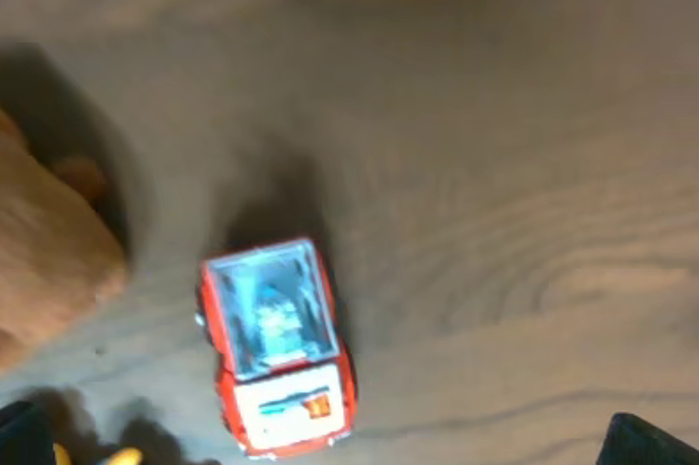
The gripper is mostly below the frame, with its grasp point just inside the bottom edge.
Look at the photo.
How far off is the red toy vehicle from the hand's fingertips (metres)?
~0.121 meters
